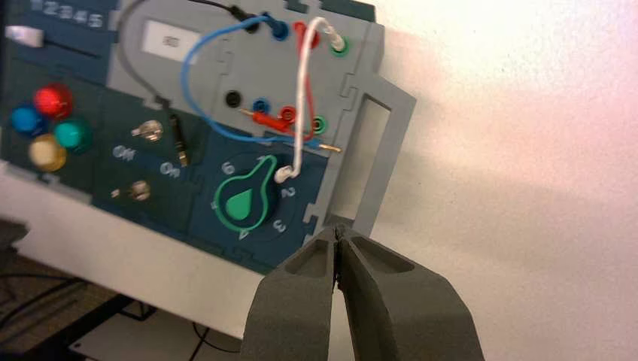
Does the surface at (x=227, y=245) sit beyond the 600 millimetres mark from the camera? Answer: no
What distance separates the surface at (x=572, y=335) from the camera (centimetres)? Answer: 30.4 centimetres
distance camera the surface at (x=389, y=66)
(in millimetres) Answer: 304 millimetres
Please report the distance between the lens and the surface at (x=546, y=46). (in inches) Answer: 10.7 inches
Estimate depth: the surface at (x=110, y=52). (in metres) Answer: 0.264 metres
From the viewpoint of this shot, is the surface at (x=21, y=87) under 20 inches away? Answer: yes
